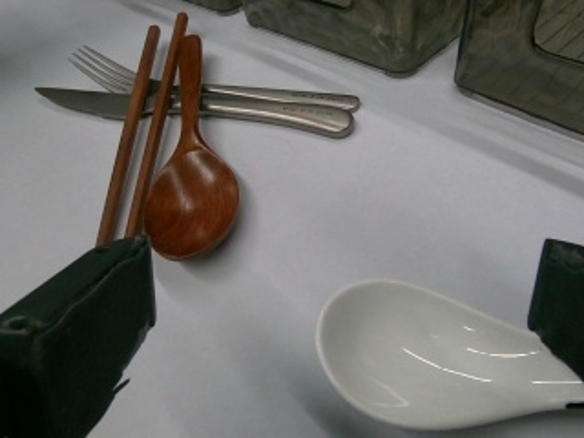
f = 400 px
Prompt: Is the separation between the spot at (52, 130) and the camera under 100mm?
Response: No.

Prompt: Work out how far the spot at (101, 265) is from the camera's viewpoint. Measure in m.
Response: Roughly 0.070m from the viewpoint.

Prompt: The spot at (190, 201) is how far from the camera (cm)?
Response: 16.8cm from the camera.

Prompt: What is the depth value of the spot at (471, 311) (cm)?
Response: Approximately 12.3cm.

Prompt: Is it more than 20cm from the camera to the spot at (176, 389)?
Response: No.

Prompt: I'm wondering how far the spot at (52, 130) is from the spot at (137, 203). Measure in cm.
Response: The distance is about 11.8cm.

